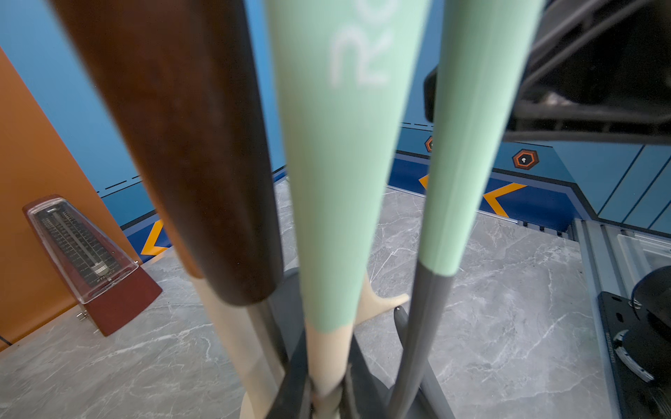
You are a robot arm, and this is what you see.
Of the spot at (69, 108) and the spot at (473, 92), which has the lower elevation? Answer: spot at (69, 108)
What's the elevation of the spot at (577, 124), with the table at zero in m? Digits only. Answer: 0.317
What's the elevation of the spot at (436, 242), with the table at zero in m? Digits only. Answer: 0.302
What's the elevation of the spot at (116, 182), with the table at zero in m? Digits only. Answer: 0.157
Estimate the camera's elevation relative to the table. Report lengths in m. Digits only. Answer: 0.345
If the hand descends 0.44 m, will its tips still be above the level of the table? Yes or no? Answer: no
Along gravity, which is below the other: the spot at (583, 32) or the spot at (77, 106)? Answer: spot at (77, 106)
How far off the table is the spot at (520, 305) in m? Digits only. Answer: 0.000
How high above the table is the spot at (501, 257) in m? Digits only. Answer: 0.000
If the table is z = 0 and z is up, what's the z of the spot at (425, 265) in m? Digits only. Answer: 0.294
